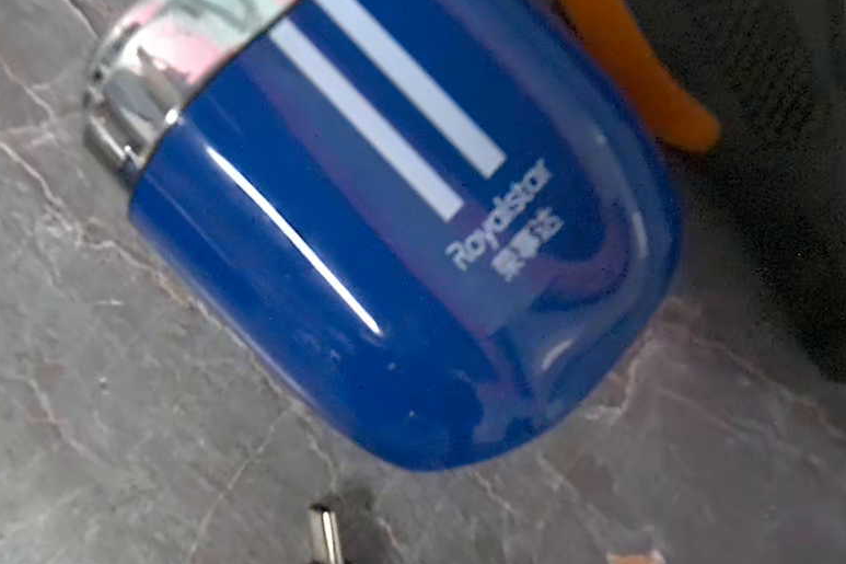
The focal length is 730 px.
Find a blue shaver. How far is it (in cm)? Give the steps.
Position in the image: (393, 175)
Endpoints: (230, 323), (552, 18)
Apparent span = √((552 − 230)² + (323 − 18)²) = 444 px
Real span ≈ 5.3 cm
Depth = focal length × real span / apparent span = 730 × 5.3 / 444 = 8.7 cm
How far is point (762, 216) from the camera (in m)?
0.10
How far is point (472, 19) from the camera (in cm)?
8.7
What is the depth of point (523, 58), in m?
0.09
